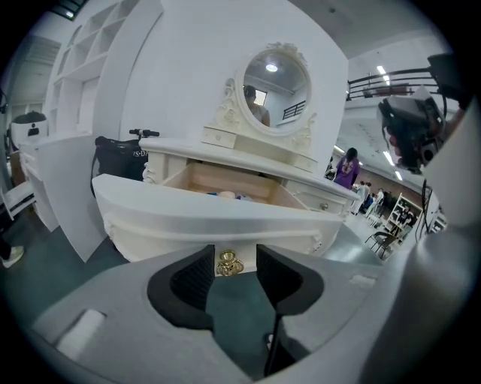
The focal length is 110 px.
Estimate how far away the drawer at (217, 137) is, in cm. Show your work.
True size: about 16.5 cm
Opposite edges: (203, 134), (235, 141)
Size in the image = sqrt((235 - 203)^2 + (141 - 134)^2) = 33 px
Distance from the camera = focal length * true size / size in the image = 110 * 16.5 / 33 = 55.0 cm
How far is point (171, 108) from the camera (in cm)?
54.6
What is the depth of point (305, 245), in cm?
15.3
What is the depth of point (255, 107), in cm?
62.6
